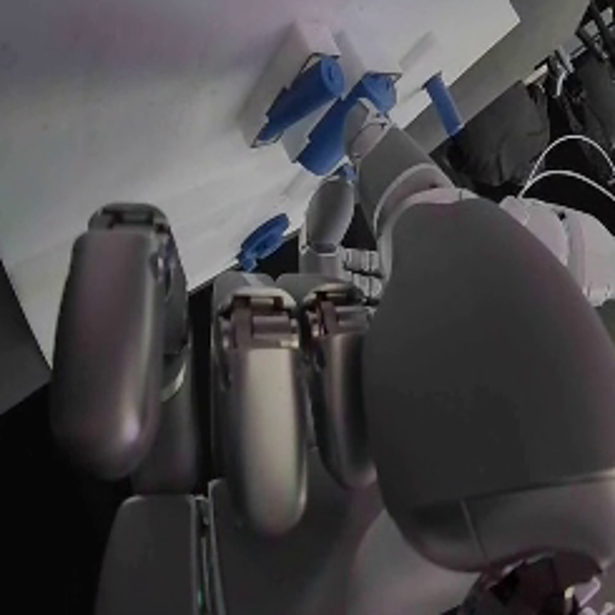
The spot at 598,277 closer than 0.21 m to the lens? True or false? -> False
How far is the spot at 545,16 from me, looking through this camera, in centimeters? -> 27.7 cm
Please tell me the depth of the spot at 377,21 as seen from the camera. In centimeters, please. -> 13.7 cm
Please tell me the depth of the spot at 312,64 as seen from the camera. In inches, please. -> 4.7 in
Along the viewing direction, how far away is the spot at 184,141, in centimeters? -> 13.9 cm
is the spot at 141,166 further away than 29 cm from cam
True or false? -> False
